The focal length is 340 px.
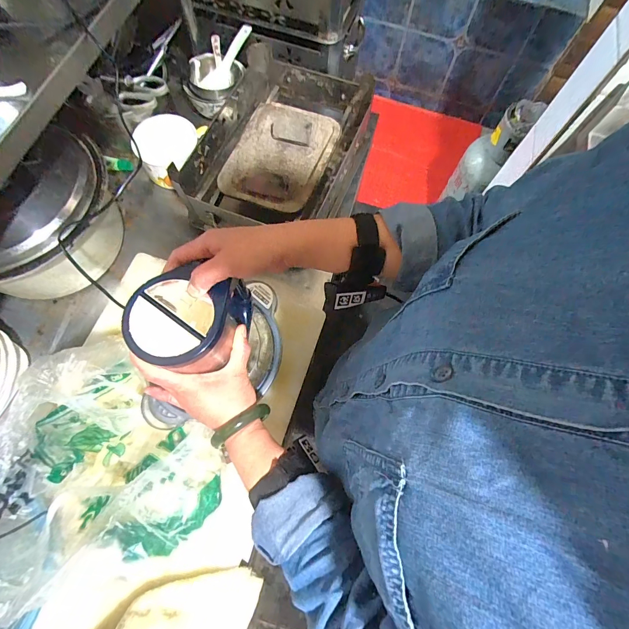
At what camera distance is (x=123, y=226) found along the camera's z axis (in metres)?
0.695

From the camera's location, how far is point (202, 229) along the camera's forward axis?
0.713m

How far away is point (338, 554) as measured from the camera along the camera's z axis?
11.53 inches

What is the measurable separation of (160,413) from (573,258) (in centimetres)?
46.6

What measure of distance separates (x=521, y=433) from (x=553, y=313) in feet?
0.189

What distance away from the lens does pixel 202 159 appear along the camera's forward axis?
2.230 ft

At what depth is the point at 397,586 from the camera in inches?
6.55

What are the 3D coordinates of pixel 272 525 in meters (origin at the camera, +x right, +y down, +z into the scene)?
(-0.039, 0.195, 0.311)

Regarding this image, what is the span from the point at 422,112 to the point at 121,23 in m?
2.076

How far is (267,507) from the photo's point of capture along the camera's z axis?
1.054 feet

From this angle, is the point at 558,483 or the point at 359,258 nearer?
the point at 558,483

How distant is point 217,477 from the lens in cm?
47.5

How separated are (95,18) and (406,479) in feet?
2.836

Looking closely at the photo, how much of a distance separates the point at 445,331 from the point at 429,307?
2.4 cm

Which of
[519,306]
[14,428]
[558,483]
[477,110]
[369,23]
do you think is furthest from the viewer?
[477,110]

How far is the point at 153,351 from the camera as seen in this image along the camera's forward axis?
1.834 feet

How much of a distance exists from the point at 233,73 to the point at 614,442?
0.928 m

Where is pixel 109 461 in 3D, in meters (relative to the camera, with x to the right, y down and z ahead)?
(-0.295, 0.212, 0.486)

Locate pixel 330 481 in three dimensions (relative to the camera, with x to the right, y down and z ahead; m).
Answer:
(0.017, 0.172, 0.347)

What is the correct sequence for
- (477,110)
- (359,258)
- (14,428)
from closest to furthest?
(359,258)
(14,428)
(477,110)

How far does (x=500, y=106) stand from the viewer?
2133 mm

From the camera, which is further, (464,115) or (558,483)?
(464,115)

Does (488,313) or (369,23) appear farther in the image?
(369,23)
